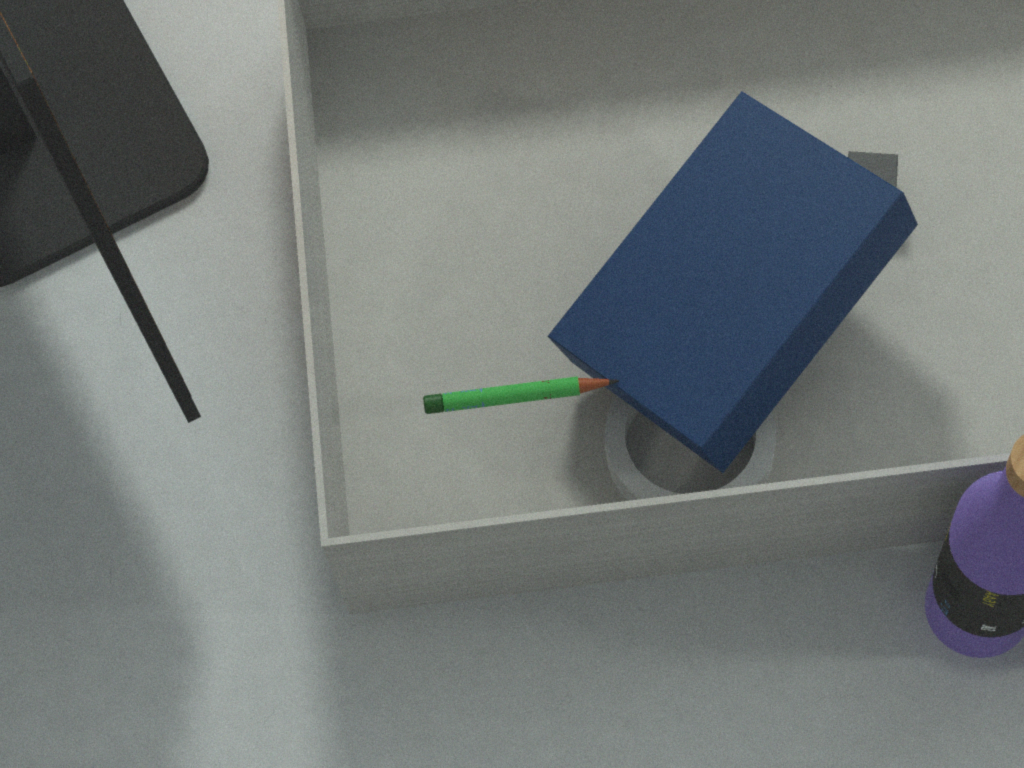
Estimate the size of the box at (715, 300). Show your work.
Real size ~ 18.4 cm
Endpoints: (633, 406), (834, 150)
Size in pixels = sqrt((834 - 633)**2 + (406 - 150)**2) = 325 px
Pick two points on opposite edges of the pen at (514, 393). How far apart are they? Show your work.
Real size ~ 10.9 cm
Endpoints: (424, 405), (618, 380)
Size in pixels = sqrt((618 - 424)**2 + (405 - 380)**2) = 196 px
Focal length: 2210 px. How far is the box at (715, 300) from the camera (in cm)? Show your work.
Depth = focal length * real size / size in pixels = 2210 * 18.4 / 325 = 125.1 cm
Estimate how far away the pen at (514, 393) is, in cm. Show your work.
Depth = focal length * real size / size in pixels = 2210 * 10.9 / 196 = 122.9 cm
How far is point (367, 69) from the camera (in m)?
1.419
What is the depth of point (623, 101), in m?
1.398
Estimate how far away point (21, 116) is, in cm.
137.8
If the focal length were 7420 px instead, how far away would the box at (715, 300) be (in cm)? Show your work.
Depth = focal length * real size / size in pixels = 7420 * 18.4 / 325 = 420.1 cm
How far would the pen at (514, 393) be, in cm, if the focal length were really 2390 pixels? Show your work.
Depth = focal length * real size / size in pixels = 2390 * 10.9 / 196 = 132.9 cm
